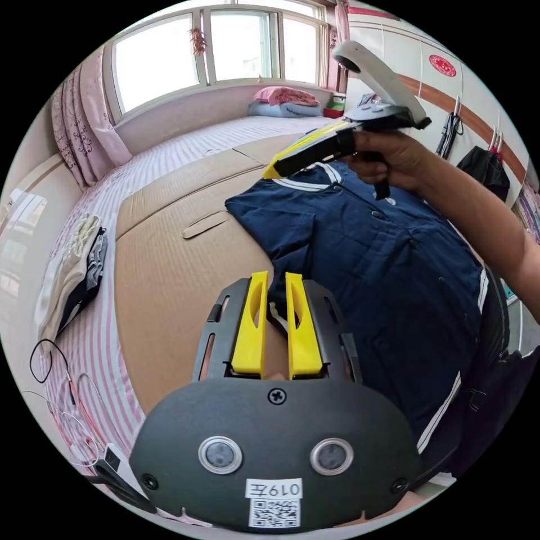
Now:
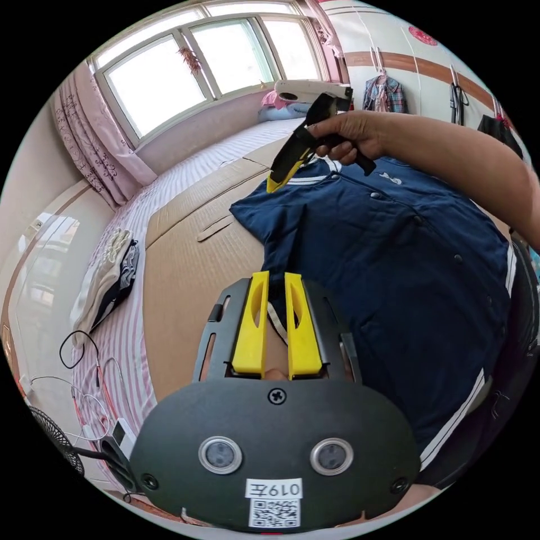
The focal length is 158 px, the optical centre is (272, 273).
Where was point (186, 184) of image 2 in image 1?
[165, 169]
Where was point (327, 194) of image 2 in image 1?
[331, 205]
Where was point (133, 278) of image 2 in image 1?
[100, 275]
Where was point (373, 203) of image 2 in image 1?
[374, 222]
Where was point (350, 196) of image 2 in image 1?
[353, 210]
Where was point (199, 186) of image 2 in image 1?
[183, 173]
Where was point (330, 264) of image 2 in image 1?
[340, 280]
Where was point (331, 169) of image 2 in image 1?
[331, 178]
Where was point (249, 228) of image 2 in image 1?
[247, 228]
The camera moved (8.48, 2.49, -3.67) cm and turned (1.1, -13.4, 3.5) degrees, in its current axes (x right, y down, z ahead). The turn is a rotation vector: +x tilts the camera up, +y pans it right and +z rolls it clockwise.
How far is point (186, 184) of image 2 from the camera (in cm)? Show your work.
In image 1: (165, 169)
Lens distortion: too large to triangulate
Depth by eye ≈ 88.2 cm
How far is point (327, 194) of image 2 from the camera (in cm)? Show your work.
In image 1: (331, 205)
Lens distortion: too large to triangulate
Depth by eye ≈ 38.7 cm
